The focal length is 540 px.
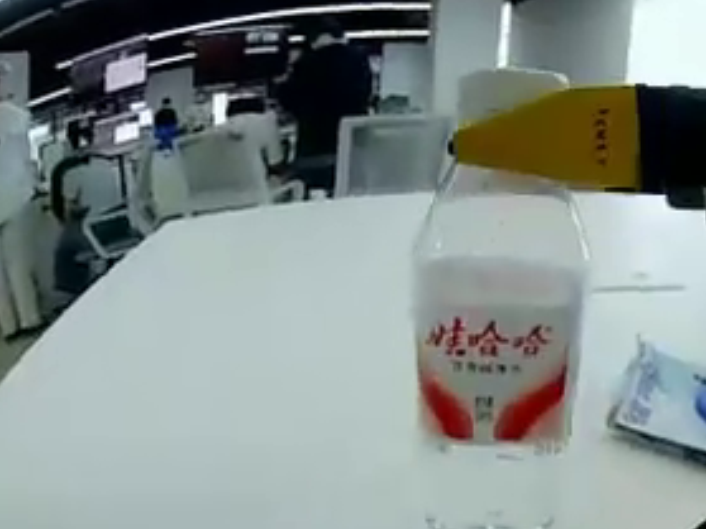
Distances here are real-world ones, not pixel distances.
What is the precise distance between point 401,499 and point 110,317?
0.456m

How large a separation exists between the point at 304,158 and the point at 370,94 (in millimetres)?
455

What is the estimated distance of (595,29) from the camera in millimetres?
4595

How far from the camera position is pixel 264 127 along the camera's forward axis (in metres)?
2.706

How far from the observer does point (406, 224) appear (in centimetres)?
82.8

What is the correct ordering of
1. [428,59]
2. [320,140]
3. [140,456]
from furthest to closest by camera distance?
[428,59]
[320,140]
[140,456]

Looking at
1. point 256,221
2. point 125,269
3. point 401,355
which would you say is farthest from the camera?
point 256,221

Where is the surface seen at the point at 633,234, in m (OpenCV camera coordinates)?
(0.420, -0.063, 0.742)

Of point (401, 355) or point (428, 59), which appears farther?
point (428, 59)

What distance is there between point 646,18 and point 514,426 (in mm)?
4777

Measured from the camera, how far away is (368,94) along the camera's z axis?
2695 millimetres

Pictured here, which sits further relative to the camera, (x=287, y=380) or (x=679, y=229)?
(x=679, y=229)

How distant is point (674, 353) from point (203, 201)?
101.09 inches

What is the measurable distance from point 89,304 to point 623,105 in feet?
2.190

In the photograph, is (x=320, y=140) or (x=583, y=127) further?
(x=320, y=140)

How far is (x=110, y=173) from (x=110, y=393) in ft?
9.975

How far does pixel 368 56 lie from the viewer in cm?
263.5

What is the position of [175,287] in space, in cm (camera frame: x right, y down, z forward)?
(-22.3, 1.6, 64.8)

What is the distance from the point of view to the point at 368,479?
0.882ft

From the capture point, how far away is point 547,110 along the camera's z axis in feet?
0.413

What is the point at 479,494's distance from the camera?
16.3 centimetres

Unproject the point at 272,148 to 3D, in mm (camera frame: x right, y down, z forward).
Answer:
(-447, -618, 2770)

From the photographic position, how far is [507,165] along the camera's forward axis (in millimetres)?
135
